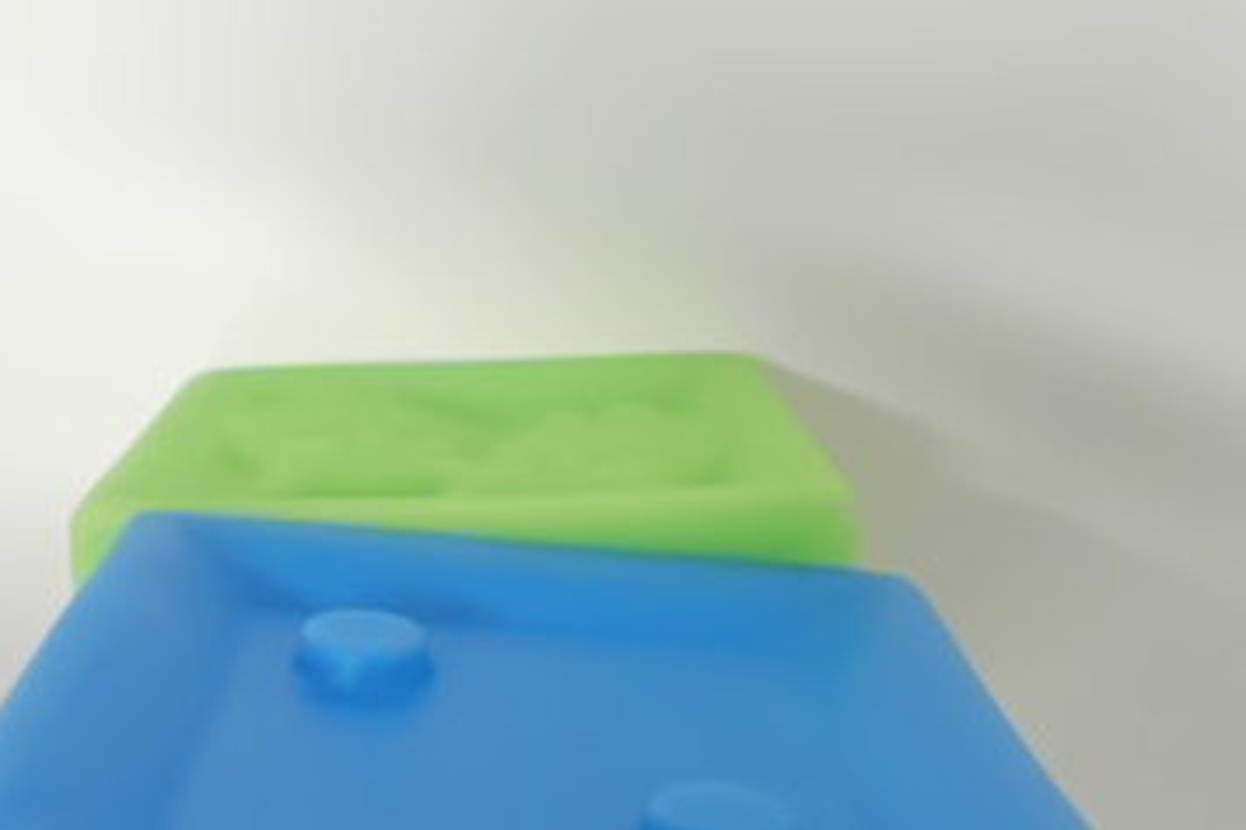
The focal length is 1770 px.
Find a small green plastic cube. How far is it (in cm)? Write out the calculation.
Position in the image: (673, 450)
Edges: (107, 473), (825, 457)
Size in the image = sqrt((825 - 107)^2 + (473 - 457)^2) = 718 px
Actual size ≈ 5.4 cm
Depth = focal length * actual size / size in the image = 1770 * 5.4 / 718 = 13.3 cm
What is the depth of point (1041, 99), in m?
0.160
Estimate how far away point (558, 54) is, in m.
0.159
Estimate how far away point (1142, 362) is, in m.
0.167
